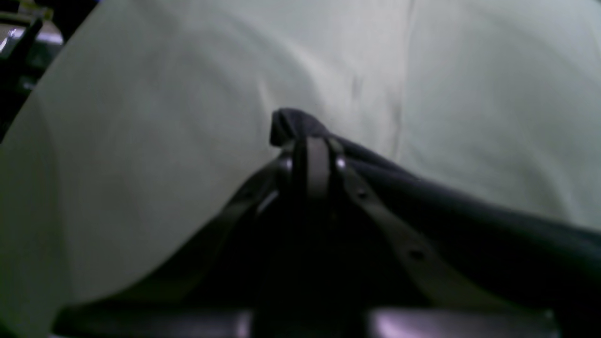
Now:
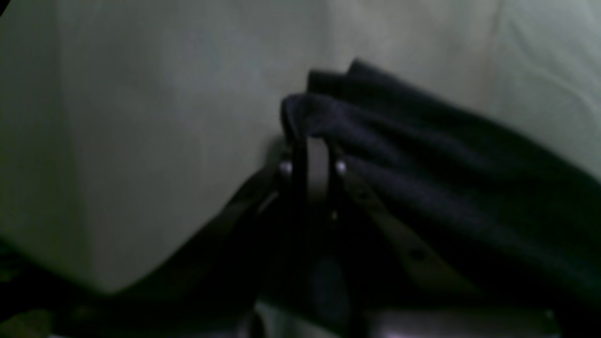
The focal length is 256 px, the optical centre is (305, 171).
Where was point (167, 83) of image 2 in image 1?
[145, 218]
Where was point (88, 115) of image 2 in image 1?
[81, 251]
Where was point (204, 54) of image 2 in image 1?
[174, 191]
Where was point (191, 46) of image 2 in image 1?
[165, 186]
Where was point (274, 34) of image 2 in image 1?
[228, 170]
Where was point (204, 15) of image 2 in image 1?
[175, 160]
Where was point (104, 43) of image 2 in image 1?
[96, 189]
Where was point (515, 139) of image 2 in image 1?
hidden
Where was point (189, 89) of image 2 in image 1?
[162, 222]
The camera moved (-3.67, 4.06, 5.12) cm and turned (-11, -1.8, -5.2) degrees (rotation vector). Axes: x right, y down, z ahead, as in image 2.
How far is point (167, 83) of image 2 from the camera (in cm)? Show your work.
In image 1: (145, 218)
Lens distortion: small
Without the rotation = (145, 218) rotated by (11, 1.8, 5.2) degrees = (156, 154)
Parallax in y = 154 − 83 = 71 px
Pixels from centre = 154 − 171 = -17 px
Depth = (focal length × move down − pixels from centre × move ahead) ÷ parallax = (256 × 4.06 − (-17) × 5.12) ÷ 71 = (1039.36 − (-87.04)) ÷ 71 = 1126.4 ÷ 71 = 15.9 cm
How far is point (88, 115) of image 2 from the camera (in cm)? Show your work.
In image 1: (81, 251)
Lens distortion: small
Without the rotation = (81, 251) rotated by (11, 1.8, 5.2) degrees = (98, 179)
Parallax in y = 179 − 115 = 64 px
Pixels from centre = 179 − 171 = 8 px
Depth = (focal length × move down − pixels from centre × move ahead) ÷ parallax = (256 × 4.06 − 8 × 5.12) ÷ 64 = (1039.36 − 40.96) ÷ 64 = 998.4 ÷ 64 = 15.6 cm
